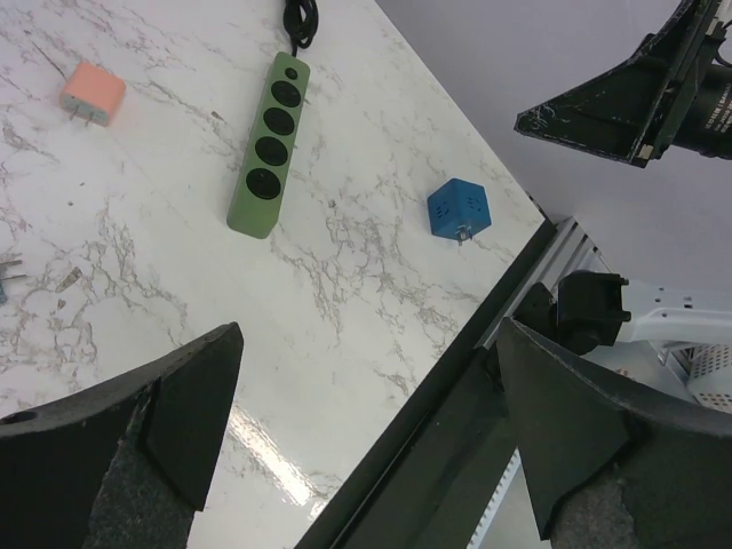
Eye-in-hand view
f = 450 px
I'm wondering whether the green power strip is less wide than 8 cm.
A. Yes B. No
A
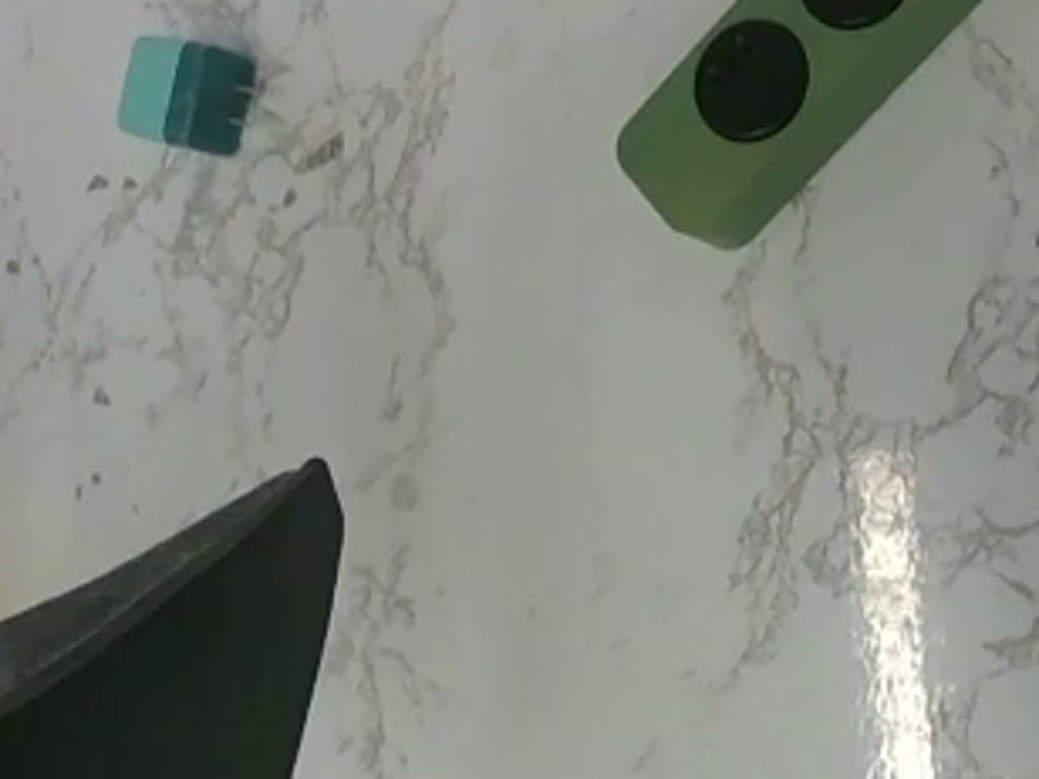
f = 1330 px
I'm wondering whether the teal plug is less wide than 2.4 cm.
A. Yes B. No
B
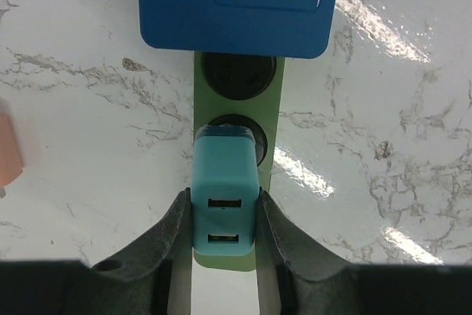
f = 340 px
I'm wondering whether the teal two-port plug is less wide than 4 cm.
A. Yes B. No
A
